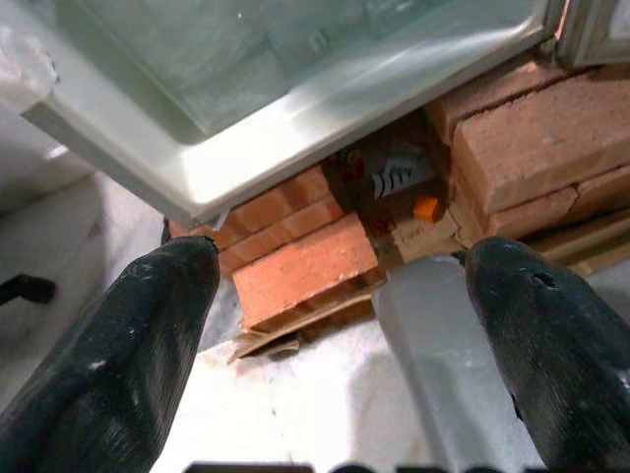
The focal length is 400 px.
hey which is further back, the spot at pixel (474,31) or the bricks at (306,271)
=> For the spot at pixel (474,31) versus the bricks at (306,271), the deeper object is the bricks at (306,271).
is the spot at pixel (454,72) behind the spot at pixel (536,343) depth-wise
=> yes
How far is the spot at pixel (83,297) away from the spot at pixel (474,31), in centimetres? A rough figure will do.
=> The spot at pixel (474,31) lies at a distance from the spot at pixel (83,297) of about 79cm.
distance from camera to the spot at pixel (561,201), in centimetres? A rough figure will do.
=> From the lens, the spot at pixel (561,201) is about 43cm away.
I'd like the distance from the camera to the spot at pixel (552,157). Use centimetres. A rough figure will do.
=> The distance between the lens and the spot at pixel (552,157) is 38cm.
What's the distance from my viewpoint to the spot at pixel (345,377), in centimetres? A rough figure will do.
=> The z-distance from the camera to the spot at pixel (345,377) is 55cm.
Work out how far the spot at pixel (83,297) is from the camera's viewpoint. Use centimetres. A rough figure will do.
=> The spot at pixel (83,297) is at a depth of 77cm.
Taking depth into account, what's the distance between the spot at pixel (454,72) and the bricks at (306,271), in centimetres? A rough figure will do.
=> The vector from the spot at pixel (454,72) to the bricks at (306,271) has a length of 30cm.
